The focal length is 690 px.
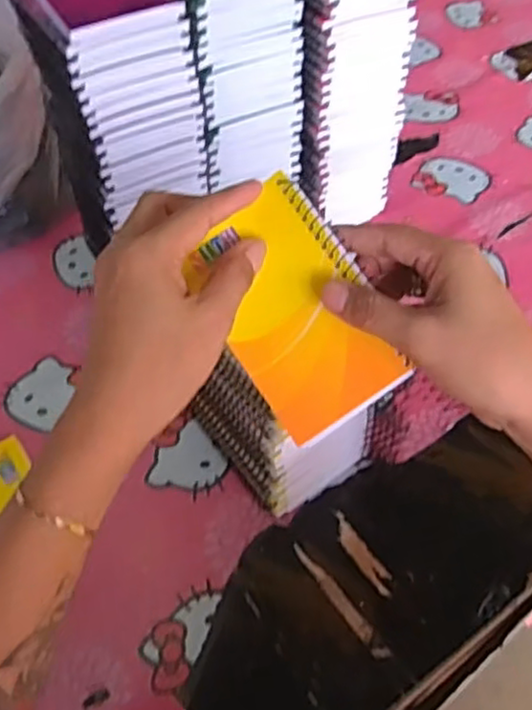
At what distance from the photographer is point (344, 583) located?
0.51 metres

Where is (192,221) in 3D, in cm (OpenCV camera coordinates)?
(-3.6, -6.7, 34.2)

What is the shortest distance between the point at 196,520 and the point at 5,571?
243 mm

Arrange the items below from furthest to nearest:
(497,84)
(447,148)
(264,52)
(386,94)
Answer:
(497,84) → (447,148) → (386,94) → (264,52)

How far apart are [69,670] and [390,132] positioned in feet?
1.69

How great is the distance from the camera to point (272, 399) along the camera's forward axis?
383 millimetres

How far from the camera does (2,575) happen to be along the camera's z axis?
305 millimetres

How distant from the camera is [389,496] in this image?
21.33 inches

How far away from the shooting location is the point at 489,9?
1.03m

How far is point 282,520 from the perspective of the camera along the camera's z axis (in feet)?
1.75

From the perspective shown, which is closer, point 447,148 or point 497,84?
point 447,148

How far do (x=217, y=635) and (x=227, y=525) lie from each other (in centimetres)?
7.8

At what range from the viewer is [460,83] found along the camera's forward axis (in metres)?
0.90

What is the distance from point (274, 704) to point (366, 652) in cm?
6.9

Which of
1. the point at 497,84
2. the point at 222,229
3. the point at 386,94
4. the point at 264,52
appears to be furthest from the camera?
the point at 497,84

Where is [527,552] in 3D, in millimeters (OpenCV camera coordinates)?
(192, 144, 512)

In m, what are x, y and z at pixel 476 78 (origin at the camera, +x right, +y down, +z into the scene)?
(0.287, -0.377, 0.909)

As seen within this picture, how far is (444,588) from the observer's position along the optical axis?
49.8 centimetres

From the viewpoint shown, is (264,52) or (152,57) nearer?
(152,57)

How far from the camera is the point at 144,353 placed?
0.32 m

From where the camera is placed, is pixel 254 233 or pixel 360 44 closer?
pixel 254 233

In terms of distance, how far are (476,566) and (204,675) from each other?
202 millimetres

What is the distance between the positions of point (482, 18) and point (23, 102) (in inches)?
27.99
